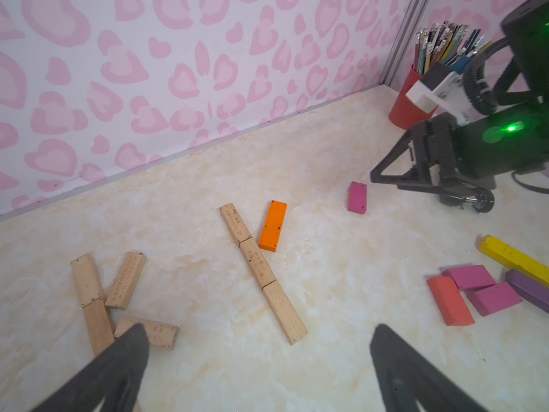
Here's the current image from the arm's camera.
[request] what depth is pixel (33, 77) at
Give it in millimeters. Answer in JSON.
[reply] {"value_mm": 315}
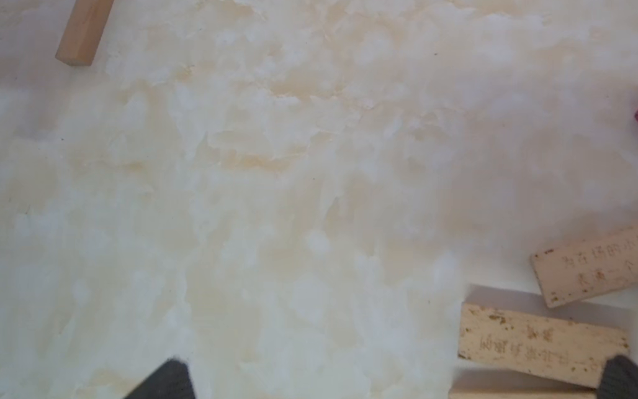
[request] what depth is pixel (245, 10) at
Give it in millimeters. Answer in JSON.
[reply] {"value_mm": 321}
